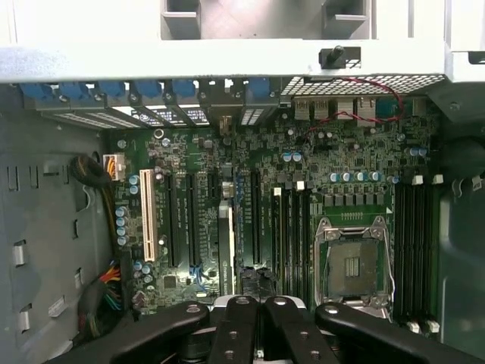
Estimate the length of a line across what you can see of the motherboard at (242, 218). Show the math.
True size ≈ 27.6 cm
Edges: (116, 224), (398, 212)
Size in pixels = √((398 − 116)² + (224 − 212)²) = 282 px
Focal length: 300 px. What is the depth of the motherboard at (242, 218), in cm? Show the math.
Depth = focal length × true size / size in pixels = 300 × 27.6 / 282 = 29.4 cm
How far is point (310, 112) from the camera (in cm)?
27.9
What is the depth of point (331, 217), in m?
0.296
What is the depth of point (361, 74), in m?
0.138
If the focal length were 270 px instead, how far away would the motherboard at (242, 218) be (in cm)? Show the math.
Depth = focal length × true size / size in pixels = 270 × 27.6 / 282 = 26.4 cm
